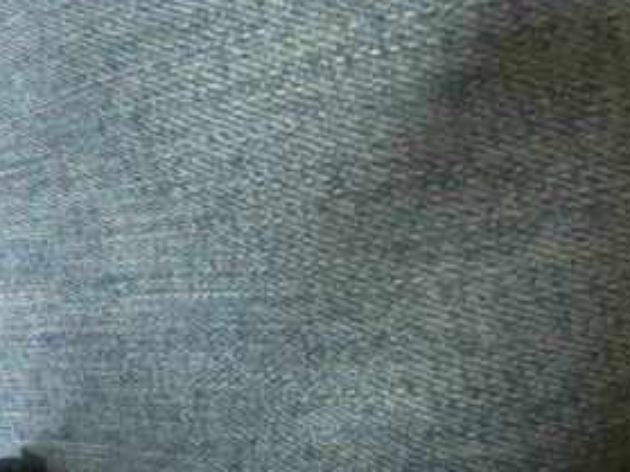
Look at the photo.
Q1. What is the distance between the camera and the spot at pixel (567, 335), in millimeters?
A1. 74

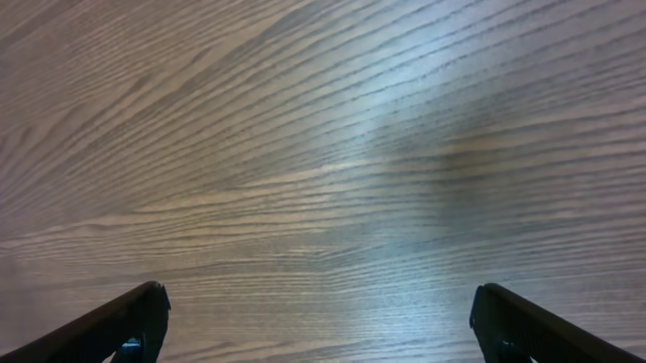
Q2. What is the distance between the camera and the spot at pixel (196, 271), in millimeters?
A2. 342

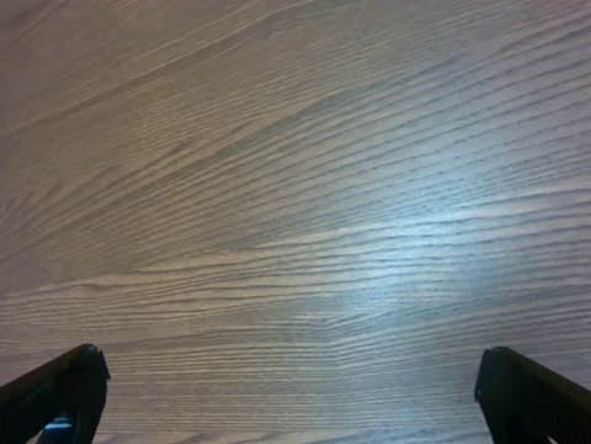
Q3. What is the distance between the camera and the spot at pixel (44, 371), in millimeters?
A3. 74

